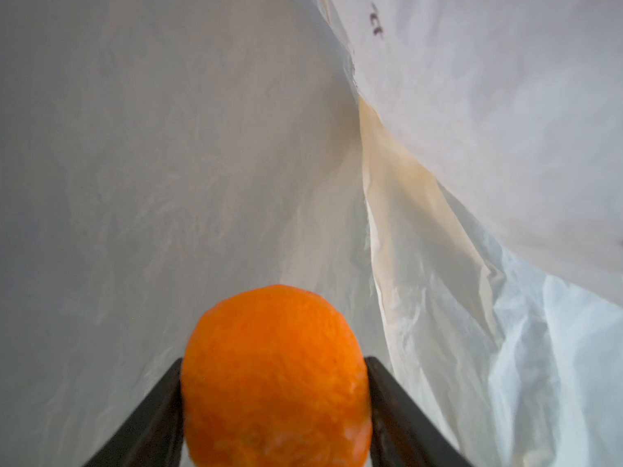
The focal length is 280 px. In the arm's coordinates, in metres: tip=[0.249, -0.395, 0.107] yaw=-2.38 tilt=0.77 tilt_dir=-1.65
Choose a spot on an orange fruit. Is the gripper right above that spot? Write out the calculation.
Orange fruit: at (275, 382)
Going straight down, the gripper lands at: (274, 382)
Gap right in the picture ≈ -0.013 m
Gap up in the picture ≈ 0.011 m
Picture right, in the arm's axes = (cos(yaw), sin(yaw)) = (cos(-2.38), sin(-2.38)) = (-0.724, -0.690)
Picture up, in the arm's axes = (-sin(yaw), cos(yaw)) = (0.690, -0.724)
Move = gap right × picture right + gap up × picture up = -0.013 × (-0.724, -0.690) + 0.011 × (0.690, -0.724) = (0.017, 0.001) m
Target = tip + move = (0.249, -0.395) + (0.017, 0.001) = (0.266, -0.394) m
Length of the move = √(0.017² + 0.001²) = 0.017 m
Lined up (within 0.02 m)? 0.017 < 0.02, so yes
